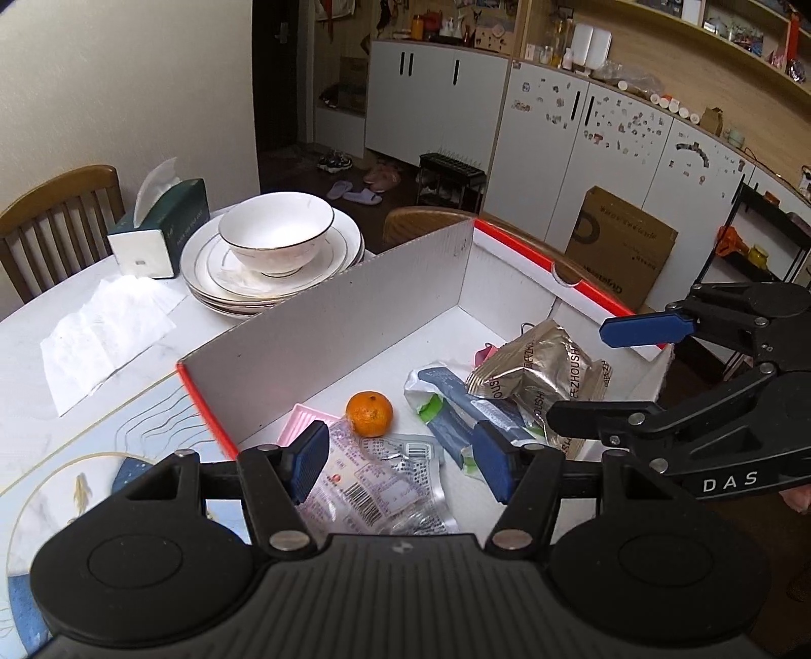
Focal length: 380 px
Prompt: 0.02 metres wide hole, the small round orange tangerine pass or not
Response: No.

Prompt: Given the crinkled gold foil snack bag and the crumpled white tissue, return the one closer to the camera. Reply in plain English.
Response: I'd say the crinkled gold foil snack bag.

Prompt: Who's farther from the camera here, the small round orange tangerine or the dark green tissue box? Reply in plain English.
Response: It's the dark green tissue box.

